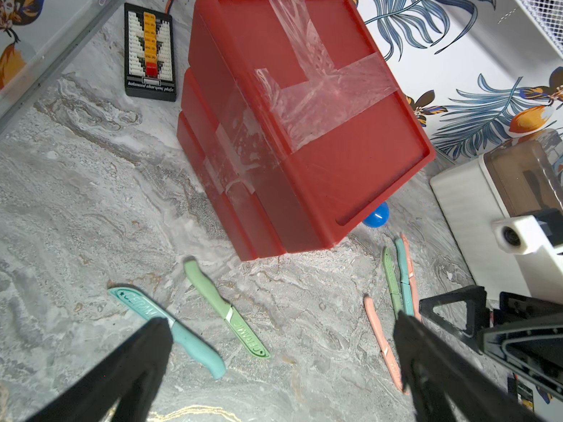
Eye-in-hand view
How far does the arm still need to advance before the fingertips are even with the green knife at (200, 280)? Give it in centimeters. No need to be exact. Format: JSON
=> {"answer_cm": 17}
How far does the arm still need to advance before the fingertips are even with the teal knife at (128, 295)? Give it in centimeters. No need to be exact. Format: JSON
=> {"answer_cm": 14}
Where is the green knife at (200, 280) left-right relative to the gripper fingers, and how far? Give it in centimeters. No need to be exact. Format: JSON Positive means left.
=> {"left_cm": 11}
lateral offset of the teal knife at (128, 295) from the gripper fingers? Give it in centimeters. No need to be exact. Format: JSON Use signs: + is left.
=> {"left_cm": 19}
